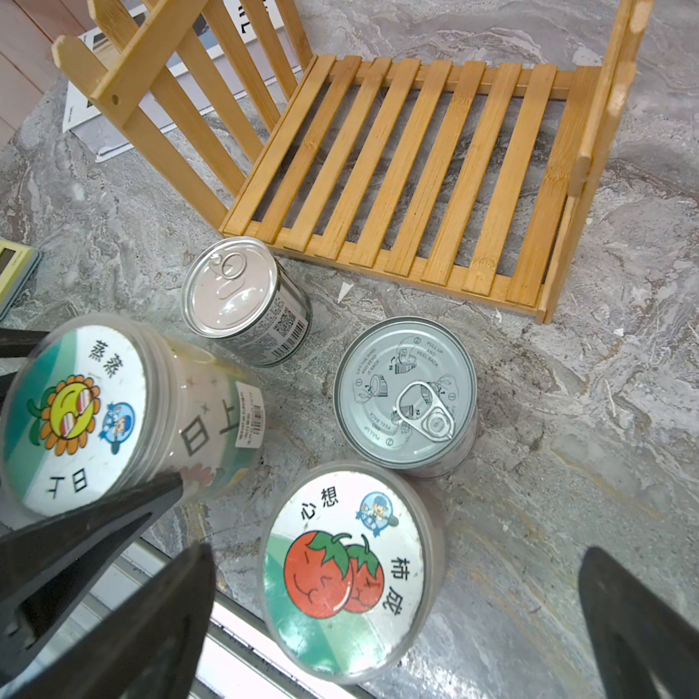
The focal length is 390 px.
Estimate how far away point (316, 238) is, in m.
0.327
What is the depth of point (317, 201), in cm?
33.4
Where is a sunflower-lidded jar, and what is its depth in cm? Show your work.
Pixel: (124, 406)
Edge pixels: (119, 317), (136, 484)
Span in pixels = √((136 - 119)² + (484 - 317)²) = 168 px
Actual span ≈ 6.9 cm
Distance = focal length · actual span / span in pixels = 390 · 6.9 / 168 = 16.0 cm
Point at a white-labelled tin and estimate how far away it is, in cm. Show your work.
Pixel: (244, 304)
Edge pixels: (225, 339), (274, 258)
Span in pixels = √((274 - 225)² + (339 - 258)²) = 95 px
Actual span ≈ 6.2 cm
Distance = focal length · actual span / span in pixels = 390 · 6.2 / 95 = 25.5 cm
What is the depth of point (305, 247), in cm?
32.5
